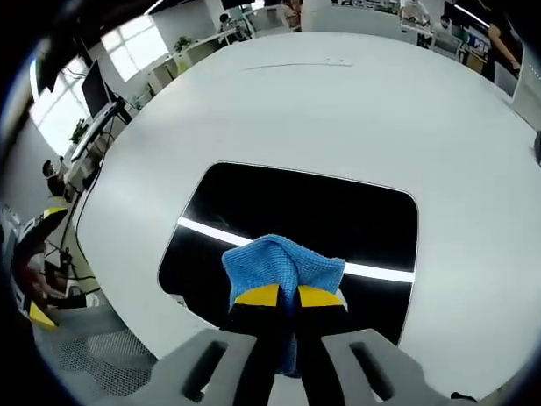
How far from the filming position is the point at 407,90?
223mm

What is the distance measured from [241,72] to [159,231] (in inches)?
16.12

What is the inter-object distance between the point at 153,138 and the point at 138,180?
11.4 centimetres

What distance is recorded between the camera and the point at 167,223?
0.191 metres

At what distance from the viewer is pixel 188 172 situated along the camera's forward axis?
22.3 centimetres

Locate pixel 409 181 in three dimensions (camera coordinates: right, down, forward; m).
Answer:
(0.139, -0.022, 0.147)

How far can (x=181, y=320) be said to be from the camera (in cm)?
13.3

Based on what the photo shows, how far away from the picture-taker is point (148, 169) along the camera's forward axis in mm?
258

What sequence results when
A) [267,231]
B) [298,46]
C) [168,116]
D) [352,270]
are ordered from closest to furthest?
[352,270] → [267,231] → [168,116] → [298,46]

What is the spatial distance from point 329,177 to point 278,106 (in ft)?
0.507

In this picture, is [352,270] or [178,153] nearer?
[352,270]

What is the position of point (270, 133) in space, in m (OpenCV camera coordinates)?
(0.000, -0.087, 0.221)

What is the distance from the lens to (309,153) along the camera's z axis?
19.0 cm

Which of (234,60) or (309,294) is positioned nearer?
(309,294)

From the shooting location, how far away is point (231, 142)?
0.231 m

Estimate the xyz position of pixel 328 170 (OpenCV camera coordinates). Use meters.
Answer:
(0.057, -0.032, 0.174)

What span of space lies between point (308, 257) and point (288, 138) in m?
0.153

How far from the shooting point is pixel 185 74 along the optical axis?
1.842 ft

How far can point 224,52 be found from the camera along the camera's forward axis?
2.009ft

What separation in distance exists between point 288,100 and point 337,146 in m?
0.128

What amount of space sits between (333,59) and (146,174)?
0.473 metres

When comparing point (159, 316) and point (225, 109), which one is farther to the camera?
point (225, 109)

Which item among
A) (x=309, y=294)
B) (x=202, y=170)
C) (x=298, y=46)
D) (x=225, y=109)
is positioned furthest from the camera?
(x=298, y=46)
